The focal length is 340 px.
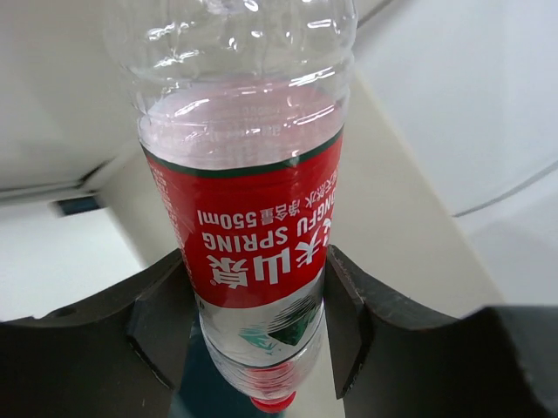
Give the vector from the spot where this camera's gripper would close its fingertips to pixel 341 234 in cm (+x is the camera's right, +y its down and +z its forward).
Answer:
(13.1, 2.4, 47.6)

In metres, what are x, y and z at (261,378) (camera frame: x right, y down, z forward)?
(-0.004, 0.063, 0.129)

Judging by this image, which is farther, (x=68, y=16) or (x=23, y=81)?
(x=23, y=81)

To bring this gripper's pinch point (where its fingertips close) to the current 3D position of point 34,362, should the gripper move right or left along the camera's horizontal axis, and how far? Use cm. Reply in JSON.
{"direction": "left", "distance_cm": 3.0}

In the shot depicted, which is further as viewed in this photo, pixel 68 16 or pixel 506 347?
pixel 68 16

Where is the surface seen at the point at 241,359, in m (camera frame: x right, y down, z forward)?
(-0.011, 0.053, 0.122)

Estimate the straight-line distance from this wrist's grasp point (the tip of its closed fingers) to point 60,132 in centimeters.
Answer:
47.5

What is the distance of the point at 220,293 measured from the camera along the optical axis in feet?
0.342

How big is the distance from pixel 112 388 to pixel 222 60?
0.242 feet

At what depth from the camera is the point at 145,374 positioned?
85mm

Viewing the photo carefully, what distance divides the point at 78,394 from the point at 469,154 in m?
0.759

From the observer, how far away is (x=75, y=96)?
43.6 cm

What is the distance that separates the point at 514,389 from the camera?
3.5 cm

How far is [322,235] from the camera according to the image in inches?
4.08

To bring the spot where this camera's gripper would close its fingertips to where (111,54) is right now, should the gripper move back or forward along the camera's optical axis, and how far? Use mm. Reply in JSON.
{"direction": "forward", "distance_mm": 254}

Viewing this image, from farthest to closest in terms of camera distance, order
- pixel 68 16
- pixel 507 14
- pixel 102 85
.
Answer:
1. pixel 507 14
2. pixel 102 85
3. pixel 68 16

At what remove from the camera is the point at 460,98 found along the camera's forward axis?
2.152 ft

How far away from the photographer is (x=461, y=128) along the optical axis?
2.185 feet

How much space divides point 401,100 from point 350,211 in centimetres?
26.3

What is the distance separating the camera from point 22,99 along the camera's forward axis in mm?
385

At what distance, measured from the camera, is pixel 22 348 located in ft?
0.156

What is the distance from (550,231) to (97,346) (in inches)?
32.71

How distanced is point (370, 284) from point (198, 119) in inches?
2.49

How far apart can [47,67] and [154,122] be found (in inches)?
15.02

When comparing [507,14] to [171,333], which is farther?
[507,14]

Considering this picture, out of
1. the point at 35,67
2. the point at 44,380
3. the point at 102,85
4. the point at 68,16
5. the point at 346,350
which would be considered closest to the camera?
the point at 44,380

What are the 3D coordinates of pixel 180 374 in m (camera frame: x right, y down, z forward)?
(-0.031, 0.055, 0.116)
